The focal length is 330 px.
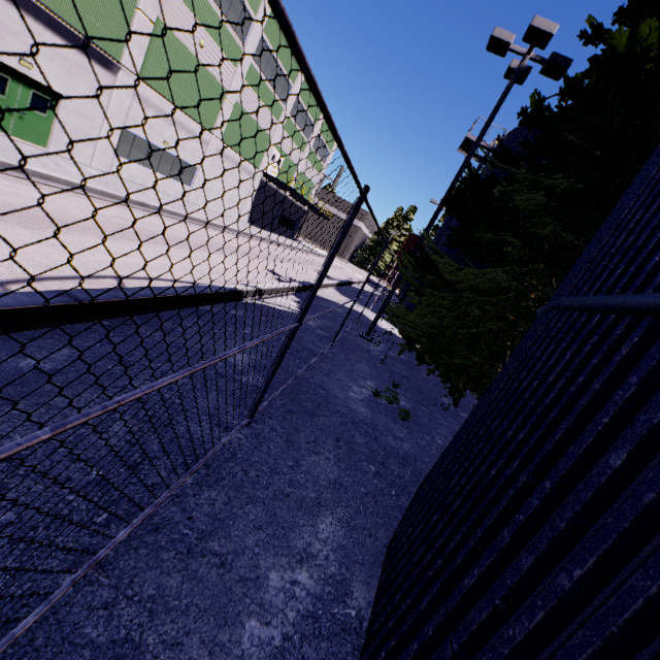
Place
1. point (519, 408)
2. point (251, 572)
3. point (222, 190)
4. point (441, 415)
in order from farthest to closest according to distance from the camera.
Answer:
1. point (222, 190)
2. point (441, 415)
3. point (251, 572)
4. point (519, 408)

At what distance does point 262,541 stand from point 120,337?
379 cm

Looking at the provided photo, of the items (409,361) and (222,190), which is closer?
(409,361)

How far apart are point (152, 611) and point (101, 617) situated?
0.27 metres

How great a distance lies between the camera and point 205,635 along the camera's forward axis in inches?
82.0

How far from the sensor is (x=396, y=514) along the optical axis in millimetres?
4043

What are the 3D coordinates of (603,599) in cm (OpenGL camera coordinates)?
(88, -86, -105)

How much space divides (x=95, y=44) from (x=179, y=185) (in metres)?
9.30

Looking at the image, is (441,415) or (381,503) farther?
(441,415)

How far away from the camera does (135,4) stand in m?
15.3

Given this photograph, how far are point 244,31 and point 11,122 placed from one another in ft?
51.8

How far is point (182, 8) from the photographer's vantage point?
17.3 m

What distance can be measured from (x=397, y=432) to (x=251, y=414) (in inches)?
124

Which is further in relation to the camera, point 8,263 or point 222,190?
point 222,190

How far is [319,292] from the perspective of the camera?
1855 cm

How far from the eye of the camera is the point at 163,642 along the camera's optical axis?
6.42ft

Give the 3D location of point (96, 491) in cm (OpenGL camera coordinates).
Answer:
(-181, -125, -256)

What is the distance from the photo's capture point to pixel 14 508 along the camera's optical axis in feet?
7.23

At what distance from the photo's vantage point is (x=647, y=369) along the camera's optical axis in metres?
1.36

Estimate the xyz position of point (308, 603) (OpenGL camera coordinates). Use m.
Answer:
(-0.16, -2.13, -2.57)

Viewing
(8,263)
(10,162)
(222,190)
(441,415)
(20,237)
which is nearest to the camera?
(8,263)

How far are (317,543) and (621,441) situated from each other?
2.71 m

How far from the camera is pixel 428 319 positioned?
10.2m
